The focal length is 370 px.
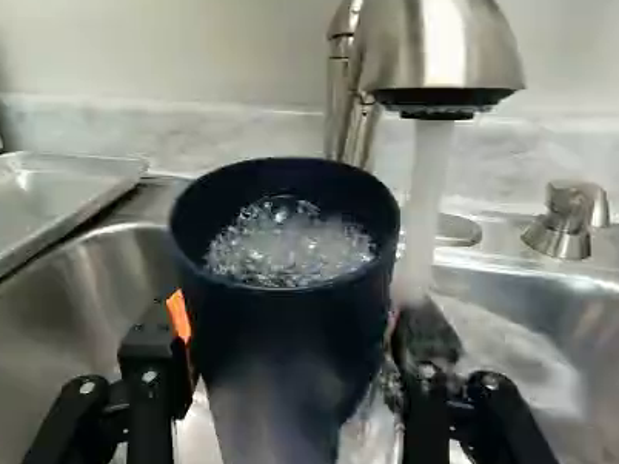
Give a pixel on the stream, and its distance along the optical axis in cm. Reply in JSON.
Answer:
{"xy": [428, 193], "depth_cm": 13.7}

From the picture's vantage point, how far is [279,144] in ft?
1.45

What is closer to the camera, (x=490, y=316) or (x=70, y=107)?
(x=490, y=316)

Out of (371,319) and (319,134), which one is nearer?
(371,319)

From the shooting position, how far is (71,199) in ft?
1.39

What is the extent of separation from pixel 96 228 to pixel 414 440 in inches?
14.45

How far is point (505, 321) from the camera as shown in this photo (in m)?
0.34

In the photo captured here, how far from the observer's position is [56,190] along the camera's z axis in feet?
1.46

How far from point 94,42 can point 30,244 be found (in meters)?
0.30

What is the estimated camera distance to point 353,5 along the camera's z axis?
0.28 m

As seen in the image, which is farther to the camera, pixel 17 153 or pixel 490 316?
pixel 17 153

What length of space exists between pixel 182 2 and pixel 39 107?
0.26m

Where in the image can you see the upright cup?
[287,403]

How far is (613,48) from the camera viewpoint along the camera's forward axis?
35.8cm

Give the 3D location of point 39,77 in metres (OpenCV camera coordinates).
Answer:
(-0.382, -0.218, 0.484)

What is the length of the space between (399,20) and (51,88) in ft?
1.81

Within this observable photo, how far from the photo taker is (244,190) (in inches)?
5.87

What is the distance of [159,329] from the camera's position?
12.6cm

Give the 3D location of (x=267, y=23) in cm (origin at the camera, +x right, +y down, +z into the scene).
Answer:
(-4.8, -23.4, 40.0)
